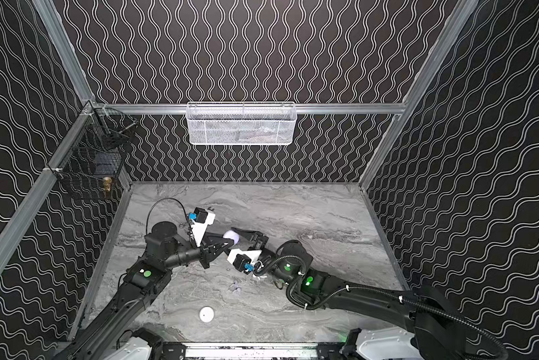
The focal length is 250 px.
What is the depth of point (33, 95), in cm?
67.6
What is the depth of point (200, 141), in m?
0.917
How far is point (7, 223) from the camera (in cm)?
59.6
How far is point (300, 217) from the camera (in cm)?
110.5
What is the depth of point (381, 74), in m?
0.876
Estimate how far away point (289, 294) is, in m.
0.590
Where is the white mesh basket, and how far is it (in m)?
(262, 126), 0.965 m
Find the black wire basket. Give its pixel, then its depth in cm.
(93, 161), 93.1 cm
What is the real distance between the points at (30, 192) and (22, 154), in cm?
9.9
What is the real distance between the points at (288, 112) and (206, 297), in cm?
74.4
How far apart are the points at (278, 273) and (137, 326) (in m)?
0.522
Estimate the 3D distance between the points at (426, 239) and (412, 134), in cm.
39.3
